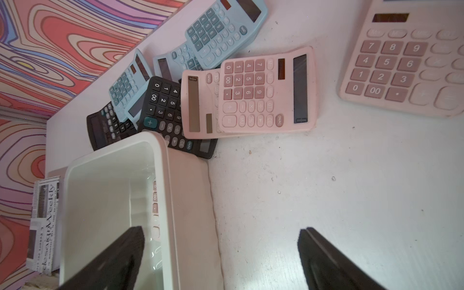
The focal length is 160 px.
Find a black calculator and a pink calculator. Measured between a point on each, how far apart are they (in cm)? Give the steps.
Black calculator: at (160, 119), depth ≈ 30.6 cm
Pink calculator: at (268, 92), depth ≈ 25.5 cm
Offset across the image ≈ 19.3 cm
Depth offset = 30.6 − 25.5 = 5.1 cm
Distance = √(offset across the image² + depth offset²) = √(19.3² + 5.1²) = 20.0 cm
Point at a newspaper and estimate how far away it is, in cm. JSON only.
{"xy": [42, 228], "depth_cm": 49.3}
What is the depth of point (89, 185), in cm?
29.2
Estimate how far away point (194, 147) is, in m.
0.318
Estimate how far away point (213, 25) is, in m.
0.325
